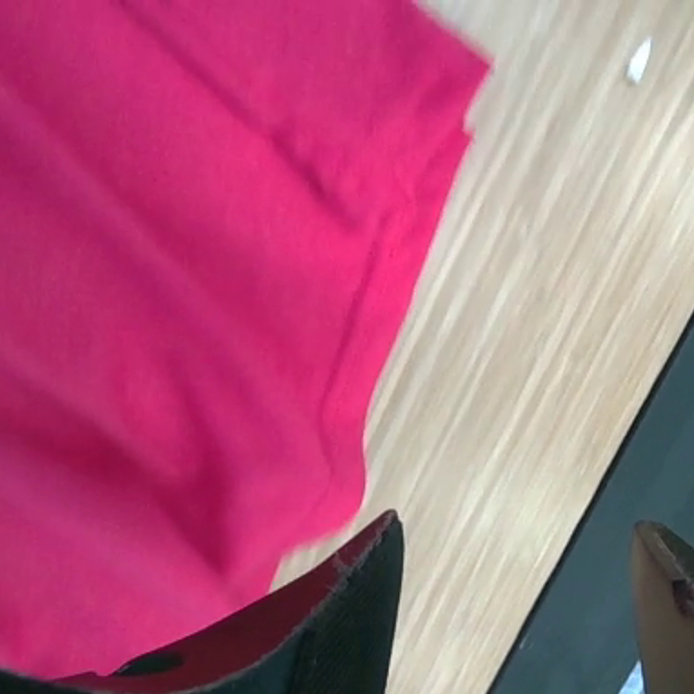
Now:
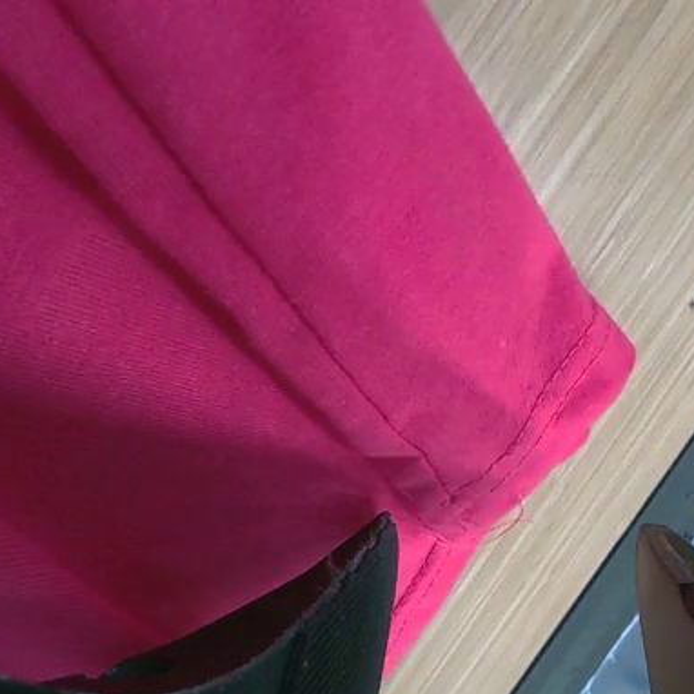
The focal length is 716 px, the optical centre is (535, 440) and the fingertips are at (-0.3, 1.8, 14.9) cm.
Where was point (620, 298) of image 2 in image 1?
[509, 51]
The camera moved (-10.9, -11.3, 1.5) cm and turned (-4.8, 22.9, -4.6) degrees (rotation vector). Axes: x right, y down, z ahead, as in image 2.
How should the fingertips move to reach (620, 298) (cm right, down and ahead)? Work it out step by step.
In image 1: (509, 51)
Lens distortion: small
With the camera's turn undone = (509, 51) rotated by (4.8, -22.9, 4.6) degrees = (232, -87)
Parallax in x = 232 − 620 = -388 px
Pixels from centre = 232 − 535 = -303 px
Depth = (focal length × move right − pixels from centre × move ahead) ÷ parallax = (716 × (-10.9) − (-303) × 1.5) ÷ (-388) = (-7804.4 − (-454.5)) ÷ (-388) = -7349.9 ÷ (-388) = 18.9 cm
Right of the camera = (x − centre x) × depth ÷ focal length = (620 − 535) × 18.9 ÷ 716 = 2.2 cm
Down from the camera = (y − centre y) × depth ÷ focal length = (298 − 440) × 18.9 ÷ 716 = -3.7 cm
From the fingertips = (right, down, depth) − fingertips = (2.2, -3.7, 18.9) − (-0.3, 1.8, 14.9) = (2.5, -5.5, 4.0) cm
Between the fingers? no
